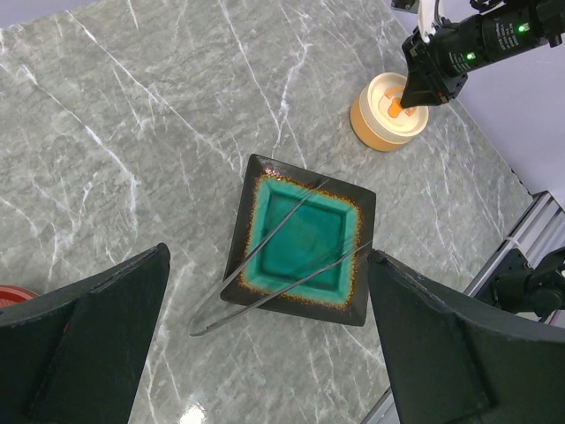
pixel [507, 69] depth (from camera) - 26 inches
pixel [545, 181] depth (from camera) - 29 inches
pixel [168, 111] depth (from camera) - 19 inches
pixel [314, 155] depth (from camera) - 22 inches
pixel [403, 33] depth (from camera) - 28 inches
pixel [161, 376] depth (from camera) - 16 inches
